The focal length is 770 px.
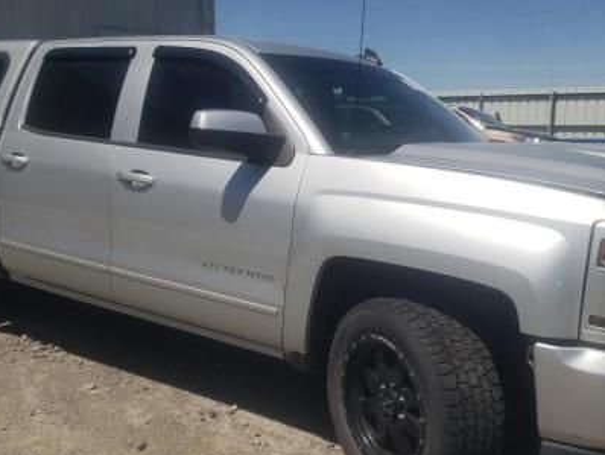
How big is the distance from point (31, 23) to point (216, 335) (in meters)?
13.2

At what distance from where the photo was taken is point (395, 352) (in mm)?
2960

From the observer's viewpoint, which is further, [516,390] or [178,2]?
[178,2]

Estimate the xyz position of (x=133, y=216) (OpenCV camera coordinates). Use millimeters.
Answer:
(-845, -52, 3862)

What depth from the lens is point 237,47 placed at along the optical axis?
12.3 feet

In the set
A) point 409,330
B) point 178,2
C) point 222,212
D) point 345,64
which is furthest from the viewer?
point 178,2

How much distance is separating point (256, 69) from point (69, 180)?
1.25 m

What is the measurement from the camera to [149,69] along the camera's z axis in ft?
13.1

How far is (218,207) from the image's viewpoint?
3514 mm

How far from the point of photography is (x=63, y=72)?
4.48 m

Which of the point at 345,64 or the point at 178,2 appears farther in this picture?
the point at 178,2

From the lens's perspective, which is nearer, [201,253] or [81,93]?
[201,253]

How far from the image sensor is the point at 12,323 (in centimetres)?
545

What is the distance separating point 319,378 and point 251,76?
6.02 ft

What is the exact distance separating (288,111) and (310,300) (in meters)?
0.85

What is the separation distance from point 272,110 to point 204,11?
632 inches

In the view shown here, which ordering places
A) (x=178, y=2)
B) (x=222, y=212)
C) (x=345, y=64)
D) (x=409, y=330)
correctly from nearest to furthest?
(x=409, y=330) < (x=222, y=212) < (x=345, y=64) < (x=178, y=2)

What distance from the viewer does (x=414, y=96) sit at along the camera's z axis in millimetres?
4342

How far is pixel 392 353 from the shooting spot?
3.02m

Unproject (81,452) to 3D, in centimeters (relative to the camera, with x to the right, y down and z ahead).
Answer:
(-101, 103, 349)

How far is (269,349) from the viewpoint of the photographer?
3484 mm

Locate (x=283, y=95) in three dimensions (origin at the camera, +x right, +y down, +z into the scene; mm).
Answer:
(-85, -589, 3491)

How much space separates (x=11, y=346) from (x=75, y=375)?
75 centimetres
